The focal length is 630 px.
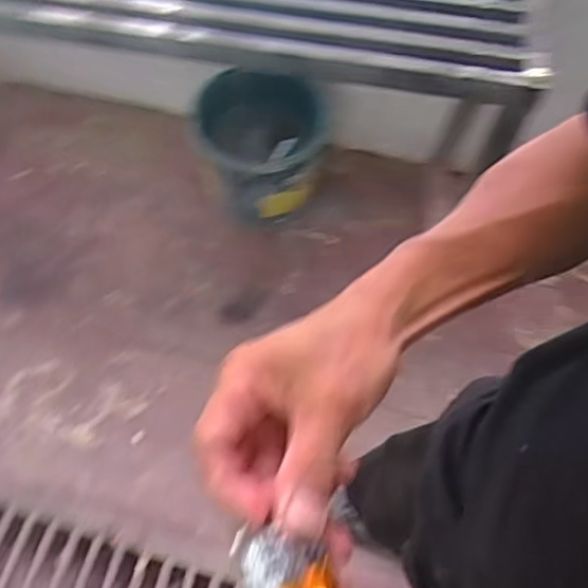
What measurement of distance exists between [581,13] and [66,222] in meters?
1.278

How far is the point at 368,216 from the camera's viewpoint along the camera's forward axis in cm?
160.3

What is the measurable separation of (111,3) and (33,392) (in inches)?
34.28

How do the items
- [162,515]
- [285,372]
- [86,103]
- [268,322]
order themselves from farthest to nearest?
[86,103], [268,322], [162,515], [285,372]

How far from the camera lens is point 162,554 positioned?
4.362 feet

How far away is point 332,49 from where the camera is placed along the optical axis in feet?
3.274

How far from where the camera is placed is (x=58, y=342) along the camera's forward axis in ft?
5.051

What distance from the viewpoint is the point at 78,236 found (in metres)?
1.636

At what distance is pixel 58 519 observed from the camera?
1361 millimetres

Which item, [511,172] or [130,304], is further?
[130,304]

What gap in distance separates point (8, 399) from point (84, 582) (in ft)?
1.365

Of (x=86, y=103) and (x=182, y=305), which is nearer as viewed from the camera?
(x=182, y=305)

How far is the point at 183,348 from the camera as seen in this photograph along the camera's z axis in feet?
4.936

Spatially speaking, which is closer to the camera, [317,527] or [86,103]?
[317,527]

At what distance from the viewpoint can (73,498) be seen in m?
1.372

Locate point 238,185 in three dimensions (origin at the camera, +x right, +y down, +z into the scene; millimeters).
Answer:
(-125, -243, 1389)

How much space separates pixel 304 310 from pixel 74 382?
0.562m

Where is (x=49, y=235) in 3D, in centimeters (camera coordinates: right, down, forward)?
(-64.8, -15.6, 163.5)

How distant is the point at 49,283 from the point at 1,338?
176 millimetres

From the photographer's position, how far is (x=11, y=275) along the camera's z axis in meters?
1.600

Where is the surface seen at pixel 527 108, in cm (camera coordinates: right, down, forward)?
(37.3, -29.9, 100.8)

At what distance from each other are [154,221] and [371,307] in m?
1.336

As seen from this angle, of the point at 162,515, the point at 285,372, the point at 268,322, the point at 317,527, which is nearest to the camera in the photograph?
the point at 317,527
